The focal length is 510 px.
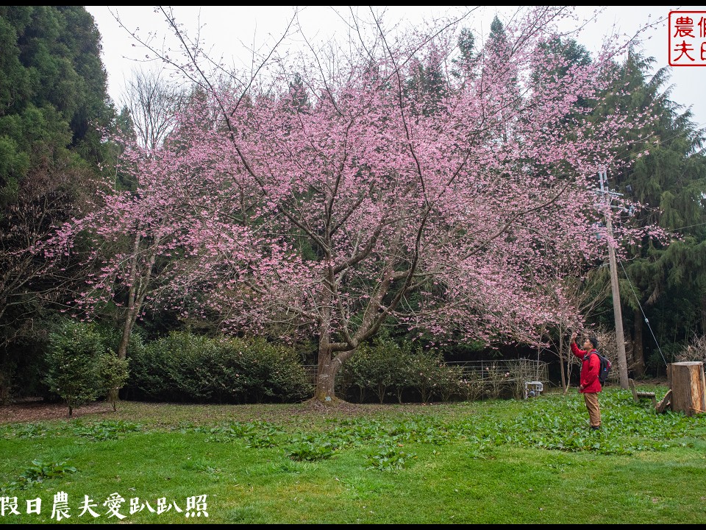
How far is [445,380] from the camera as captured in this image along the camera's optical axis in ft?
42.2

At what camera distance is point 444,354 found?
17.2 metres

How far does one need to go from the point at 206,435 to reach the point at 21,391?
8.46 meters

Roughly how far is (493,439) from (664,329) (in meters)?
16.2

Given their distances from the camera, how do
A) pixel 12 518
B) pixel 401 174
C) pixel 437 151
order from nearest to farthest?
pixel 12 518 < pixel 437 151 < pixel 401 174

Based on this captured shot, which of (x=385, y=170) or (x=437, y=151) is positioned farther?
(x=385, y=170)

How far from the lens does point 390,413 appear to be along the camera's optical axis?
9.46 metres

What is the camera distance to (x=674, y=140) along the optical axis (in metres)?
19.0

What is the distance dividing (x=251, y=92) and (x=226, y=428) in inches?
242

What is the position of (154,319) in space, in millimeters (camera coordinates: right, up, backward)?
(-6254, -1730, -16168)

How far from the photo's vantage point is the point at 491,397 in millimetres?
13240

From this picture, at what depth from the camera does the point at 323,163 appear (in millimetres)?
8874

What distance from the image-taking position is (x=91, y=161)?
46.1 feet

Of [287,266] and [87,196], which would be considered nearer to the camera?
[287,266]

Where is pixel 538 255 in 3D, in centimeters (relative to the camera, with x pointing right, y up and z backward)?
(395, 20, -1081)

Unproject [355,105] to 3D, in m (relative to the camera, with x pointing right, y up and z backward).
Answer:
(0.04, 2.57, -8.22)

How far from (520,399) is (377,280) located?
515 centimetres

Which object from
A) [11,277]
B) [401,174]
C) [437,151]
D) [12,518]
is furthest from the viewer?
[11,277]

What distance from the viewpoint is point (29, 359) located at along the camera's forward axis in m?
12.3

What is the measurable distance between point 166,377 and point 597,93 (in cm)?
1666

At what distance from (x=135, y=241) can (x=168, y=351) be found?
303 centimetres

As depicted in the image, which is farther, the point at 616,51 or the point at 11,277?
the point at 11,277

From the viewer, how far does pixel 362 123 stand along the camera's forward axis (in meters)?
8.58
